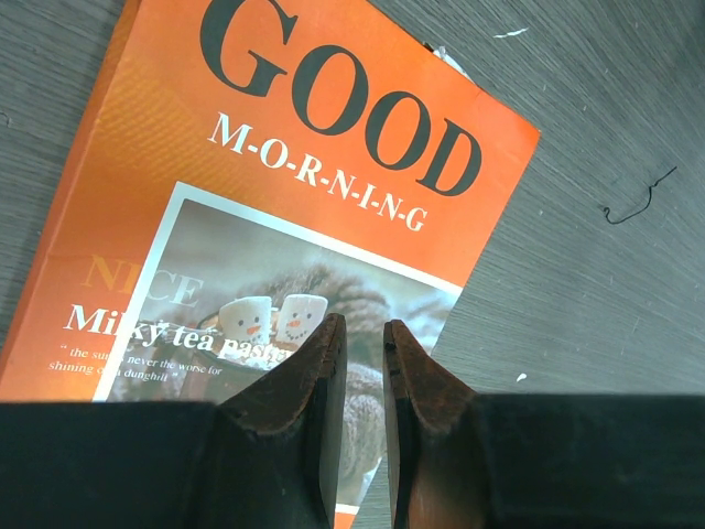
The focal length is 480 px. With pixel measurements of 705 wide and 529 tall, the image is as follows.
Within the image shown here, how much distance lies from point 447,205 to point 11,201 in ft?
0.557

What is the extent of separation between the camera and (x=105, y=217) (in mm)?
153

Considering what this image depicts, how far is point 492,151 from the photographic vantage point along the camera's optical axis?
219 mm

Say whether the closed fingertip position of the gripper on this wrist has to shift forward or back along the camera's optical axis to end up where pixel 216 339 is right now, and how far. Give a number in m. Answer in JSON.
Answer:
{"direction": "forward", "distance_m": 0.038}

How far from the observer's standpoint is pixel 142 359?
175 mm

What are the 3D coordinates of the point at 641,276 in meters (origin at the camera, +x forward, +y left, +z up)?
(0.407, -0.254, -0.010)

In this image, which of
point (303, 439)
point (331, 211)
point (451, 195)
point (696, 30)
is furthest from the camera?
point (696, 30)

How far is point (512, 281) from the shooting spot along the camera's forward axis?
31.7 cm

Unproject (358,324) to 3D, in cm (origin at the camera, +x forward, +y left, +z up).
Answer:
(22.0, -0.3, -2.8)

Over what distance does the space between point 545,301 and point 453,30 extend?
204 mm

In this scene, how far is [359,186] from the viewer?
19.6 centimetres

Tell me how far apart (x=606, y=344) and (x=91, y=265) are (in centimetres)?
41.0

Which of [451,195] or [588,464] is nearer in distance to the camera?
[588,464]

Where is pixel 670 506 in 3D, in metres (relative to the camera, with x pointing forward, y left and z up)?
(0.029, -0.020, -0.015)

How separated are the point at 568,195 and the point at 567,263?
54 mm

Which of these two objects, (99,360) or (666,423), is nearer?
(666,423)

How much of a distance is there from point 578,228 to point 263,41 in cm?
26.6

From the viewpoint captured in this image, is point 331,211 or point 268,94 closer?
point 268,94

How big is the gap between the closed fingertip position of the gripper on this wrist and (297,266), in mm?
55

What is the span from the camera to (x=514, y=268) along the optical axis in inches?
12.35

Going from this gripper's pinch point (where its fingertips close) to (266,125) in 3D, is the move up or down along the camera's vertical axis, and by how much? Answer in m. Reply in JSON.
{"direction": "up", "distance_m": 0.068}

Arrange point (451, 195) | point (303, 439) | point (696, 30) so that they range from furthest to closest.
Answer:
point (696, 30) > point (451, 195) > point (303, 439)

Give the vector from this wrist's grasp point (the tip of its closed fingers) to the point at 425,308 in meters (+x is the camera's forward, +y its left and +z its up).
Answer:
(0.086, -0.033, -0.003)

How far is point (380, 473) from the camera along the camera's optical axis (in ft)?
1.021

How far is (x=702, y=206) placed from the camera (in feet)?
1.386

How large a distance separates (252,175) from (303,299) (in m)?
0.056

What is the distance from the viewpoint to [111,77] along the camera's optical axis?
140 millimetres
